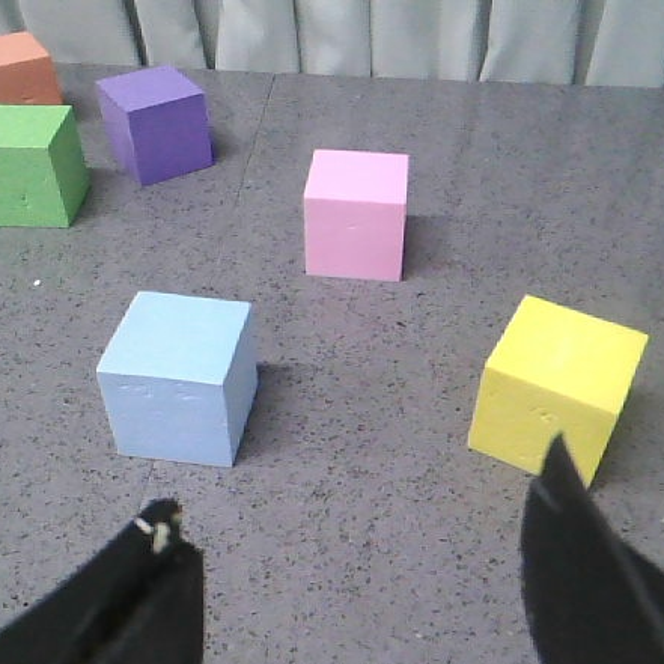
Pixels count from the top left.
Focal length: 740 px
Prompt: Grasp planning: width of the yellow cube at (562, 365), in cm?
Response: 6.0

